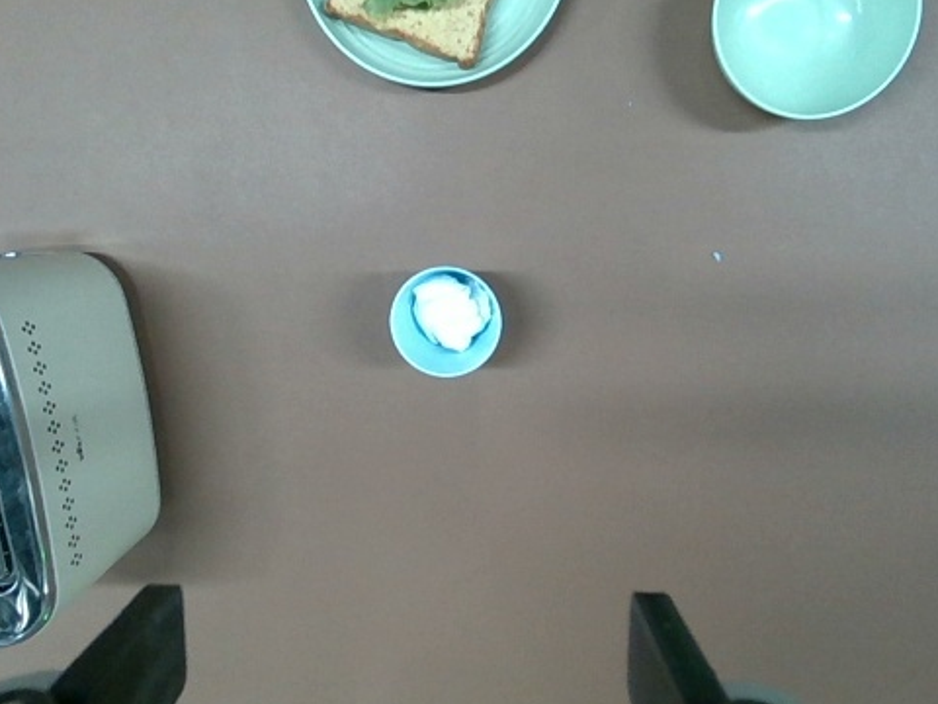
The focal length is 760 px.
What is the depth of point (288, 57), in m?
0.575
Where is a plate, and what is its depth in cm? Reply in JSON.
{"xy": [509, 40], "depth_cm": 55.2}
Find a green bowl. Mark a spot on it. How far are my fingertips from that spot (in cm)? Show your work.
Where the fingertips would meet: pixel (408, 633), depth ≈ 16.4 cm
Green bowl: pixel (815, 14), depth ≈ 53.3 cm
Forward = object depth - fingertip depth = 53.3 - 16.4 = 36.9 cm
Right of the fingertips ≈ 26.6 cm
Down from the fingertips ≈ -29.8 cm
Straight-line distance = √(forward² + right² + down²) = √(36.9² + 26.6² + (-29.8)²) = 54.4 cm
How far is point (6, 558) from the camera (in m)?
0.477
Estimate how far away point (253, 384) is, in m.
0.624
